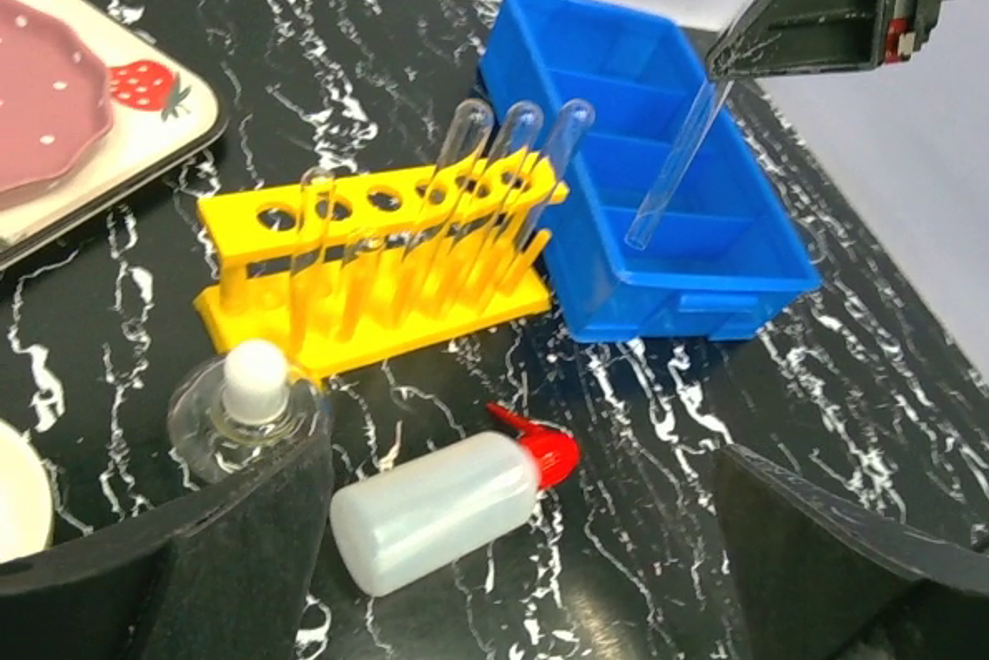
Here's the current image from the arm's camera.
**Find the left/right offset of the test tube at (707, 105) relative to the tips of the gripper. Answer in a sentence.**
My estimate is 10 centimeters right.

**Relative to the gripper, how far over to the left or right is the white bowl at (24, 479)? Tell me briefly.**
Roughly 21 centimeters left for the white bowl at (24, 479).

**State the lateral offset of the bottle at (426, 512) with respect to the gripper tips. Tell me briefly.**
Roughly 5 centimeters left for the bottle at (426, 512).

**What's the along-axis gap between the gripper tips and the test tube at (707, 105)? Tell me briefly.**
Roughly 26 centimeters.

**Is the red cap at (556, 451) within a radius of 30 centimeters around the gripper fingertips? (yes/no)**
yes

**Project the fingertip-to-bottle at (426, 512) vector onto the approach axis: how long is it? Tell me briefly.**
Around 8 centimeters forward.

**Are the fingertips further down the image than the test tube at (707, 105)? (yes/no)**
Yes.

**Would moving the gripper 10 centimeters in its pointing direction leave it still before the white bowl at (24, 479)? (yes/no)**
no

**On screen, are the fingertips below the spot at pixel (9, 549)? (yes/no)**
No.

